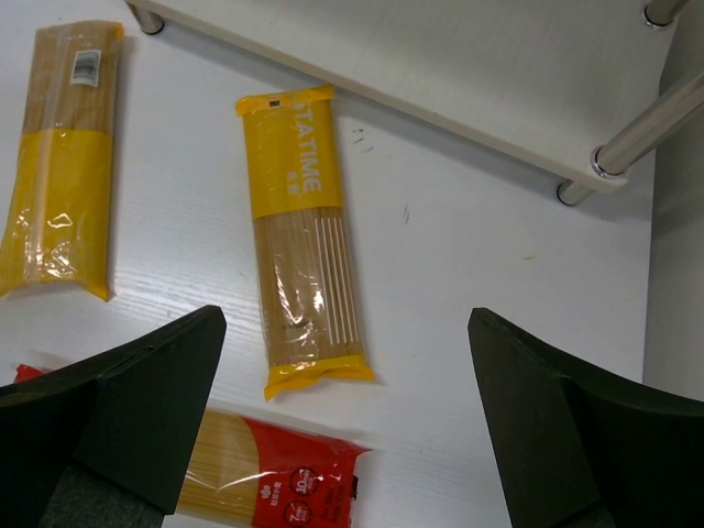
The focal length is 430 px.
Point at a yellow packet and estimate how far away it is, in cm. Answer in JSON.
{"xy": [303, 253], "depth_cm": 37.1}
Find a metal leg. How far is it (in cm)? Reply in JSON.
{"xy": [649, 127], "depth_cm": 29.2}
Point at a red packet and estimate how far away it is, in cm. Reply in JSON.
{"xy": [275, 473], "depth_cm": 32.0}
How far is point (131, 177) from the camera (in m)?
0.408
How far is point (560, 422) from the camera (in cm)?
8.1
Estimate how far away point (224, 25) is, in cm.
37.4
